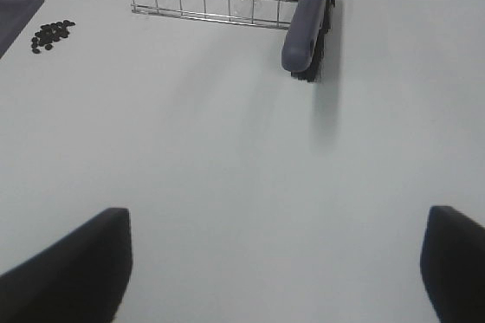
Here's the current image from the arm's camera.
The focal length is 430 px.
How far across, left or right, is the brush at [309, 14] from the jaws, in cm? Round it. Leave out the unit. Positive means right. +4
Quick check: fingertips to the brush at [309, 14], along the approach axis, how far, in cm? Round it. Leave out the unit. 36
by how far is the brush at [309, 14] above or below the gripper axis in the wrist cam image
(Unit: cm) Round it. Leave out the unit. Count down as positive. -2
